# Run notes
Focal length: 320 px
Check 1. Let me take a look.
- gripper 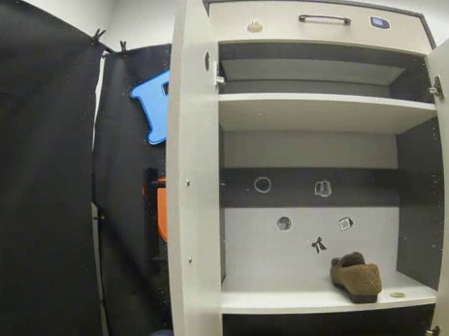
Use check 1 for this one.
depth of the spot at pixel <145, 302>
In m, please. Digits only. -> 1.095
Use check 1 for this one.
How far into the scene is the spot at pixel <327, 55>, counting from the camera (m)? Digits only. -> 0.670
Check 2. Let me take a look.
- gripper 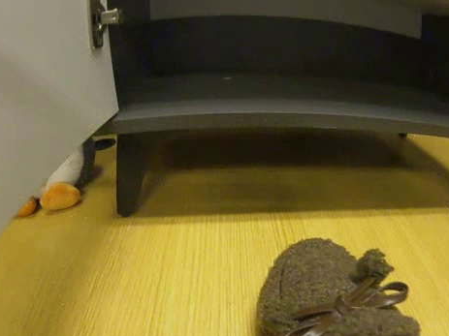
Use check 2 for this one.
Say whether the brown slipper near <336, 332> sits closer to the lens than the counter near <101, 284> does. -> yes
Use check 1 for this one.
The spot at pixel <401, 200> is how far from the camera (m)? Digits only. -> 0.766
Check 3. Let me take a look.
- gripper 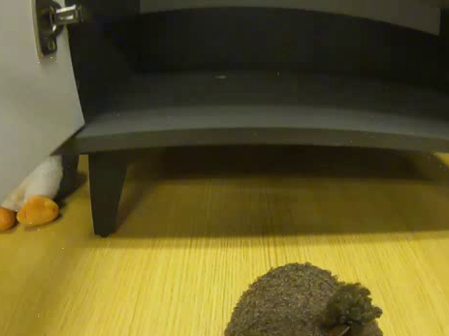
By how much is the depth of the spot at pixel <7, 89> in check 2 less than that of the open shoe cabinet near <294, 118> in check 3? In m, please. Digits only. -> 0.093
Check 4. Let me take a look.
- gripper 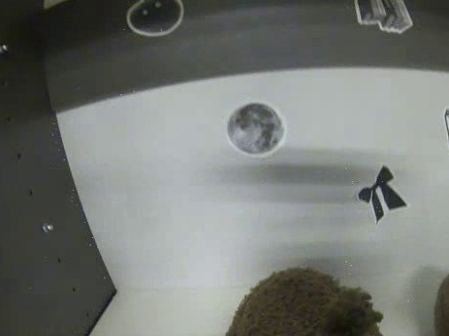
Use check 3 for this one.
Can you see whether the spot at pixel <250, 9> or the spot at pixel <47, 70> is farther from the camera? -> spot at pixel <250, 9>
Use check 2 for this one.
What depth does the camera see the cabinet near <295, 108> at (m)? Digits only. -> 0.246
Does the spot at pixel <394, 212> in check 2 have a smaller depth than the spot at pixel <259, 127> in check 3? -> no
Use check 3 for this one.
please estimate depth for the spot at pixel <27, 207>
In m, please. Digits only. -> 0.279
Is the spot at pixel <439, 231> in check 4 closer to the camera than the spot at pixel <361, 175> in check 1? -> yes
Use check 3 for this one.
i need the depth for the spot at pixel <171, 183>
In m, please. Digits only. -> 0.339
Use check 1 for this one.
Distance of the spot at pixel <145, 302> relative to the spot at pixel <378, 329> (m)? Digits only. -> 0.874
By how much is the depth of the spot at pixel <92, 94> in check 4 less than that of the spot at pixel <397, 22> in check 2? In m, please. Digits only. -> 0.191
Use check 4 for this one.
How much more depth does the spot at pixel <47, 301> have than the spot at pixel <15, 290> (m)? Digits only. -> 0.026
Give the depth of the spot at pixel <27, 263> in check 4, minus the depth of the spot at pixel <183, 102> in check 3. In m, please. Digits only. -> -0.070
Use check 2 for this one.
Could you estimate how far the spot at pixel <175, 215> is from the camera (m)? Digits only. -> 0.301
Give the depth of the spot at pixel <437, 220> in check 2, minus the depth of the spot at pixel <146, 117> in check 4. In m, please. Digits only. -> 0.065
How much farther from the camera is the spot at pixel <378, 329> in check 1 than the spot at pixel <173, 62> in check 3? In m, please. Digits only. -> 0.257
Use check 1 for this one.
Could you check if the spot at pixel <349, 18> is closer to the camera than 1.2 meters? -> yes
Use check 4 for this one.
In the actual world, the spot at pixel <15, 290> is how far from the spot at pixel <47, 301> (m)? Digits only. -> 0.034
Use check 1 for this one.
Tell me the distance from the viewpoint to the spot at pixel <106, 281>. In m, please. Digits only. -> 1.113
